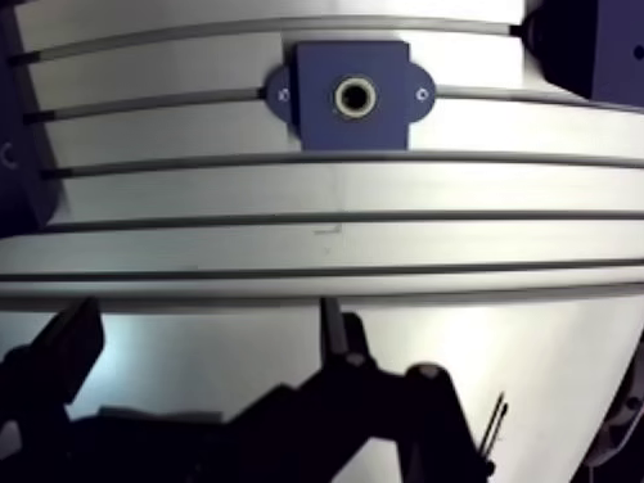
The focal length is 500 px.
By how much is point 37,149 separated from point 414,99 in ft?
0.98

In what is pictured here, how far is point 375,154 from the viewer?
0.37m

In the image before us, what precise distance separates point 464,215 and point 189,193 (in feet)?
0.73

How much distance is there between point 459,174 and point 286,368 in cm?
23.2

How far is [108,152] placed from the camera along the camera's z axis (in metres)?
0.35

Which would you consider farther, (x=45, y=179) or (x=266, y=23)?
(x=45, y=179)

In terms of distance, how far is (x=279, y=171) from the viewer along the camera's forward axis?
14.46 inches

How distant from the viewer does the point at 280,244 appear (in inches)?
15.62

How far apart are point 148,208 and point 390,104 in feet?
0.67

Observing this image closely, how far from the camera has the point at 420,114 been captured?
0.34 m

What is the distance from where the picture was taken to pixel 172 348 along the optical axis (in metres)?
0.43

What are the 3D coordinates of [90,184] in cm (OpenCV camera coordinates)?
(-18.7, -4.7, 36.6)

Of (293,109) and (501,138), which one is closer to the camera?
(293,109)

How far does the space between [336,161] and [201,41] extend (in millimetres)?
133

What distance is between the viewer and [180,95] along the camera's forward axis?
34.4cm

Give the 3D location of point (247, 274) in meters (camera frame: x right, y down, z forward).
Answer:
(-0.063, 0.028, 0.413)

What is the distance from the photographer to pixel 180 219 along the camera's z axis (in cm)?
39.0

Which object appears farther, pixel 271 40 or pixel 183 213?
pixel 183 213

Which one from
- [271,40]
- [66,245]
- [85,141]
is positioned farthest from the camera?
[66,245]

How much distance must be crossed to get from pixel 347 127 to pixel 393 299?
163 millimetres

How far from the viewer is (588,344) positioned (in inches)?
17.39

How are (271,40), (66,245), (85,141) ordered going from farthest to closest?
(66,245) > (85,141) > (271,40)

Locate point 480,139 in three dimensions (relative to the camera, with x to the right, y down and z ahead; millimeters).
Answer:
(121, -78, 357)
